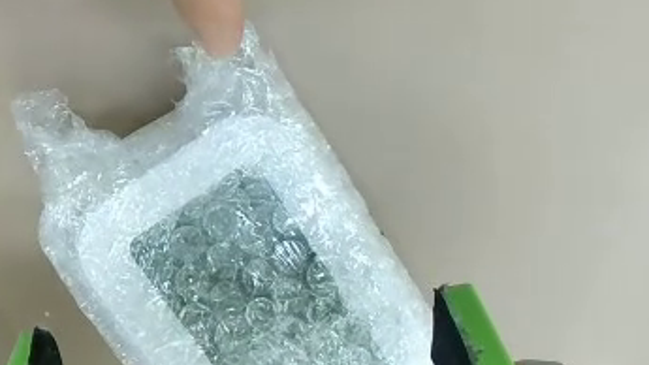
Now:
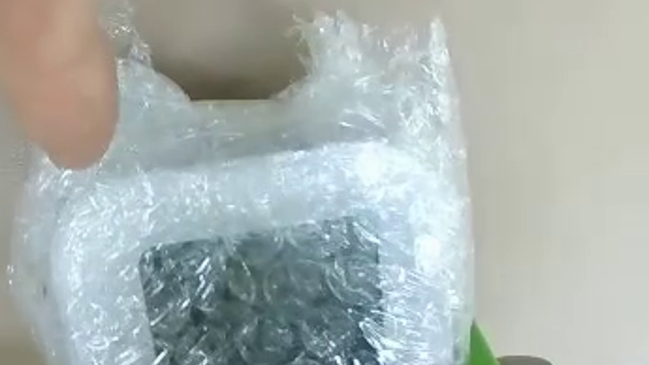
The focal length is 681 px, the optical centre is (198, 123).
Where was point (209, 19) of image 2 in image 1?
out of view
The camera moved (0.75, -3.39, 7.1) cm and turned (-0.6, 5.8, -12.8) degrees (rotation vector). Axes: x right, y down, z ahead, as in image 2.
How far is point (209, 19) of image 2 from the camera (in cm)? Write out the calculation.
Same point in image 1: out of view, so can't triangulate
Depth by eye ≈ 15.7 cm
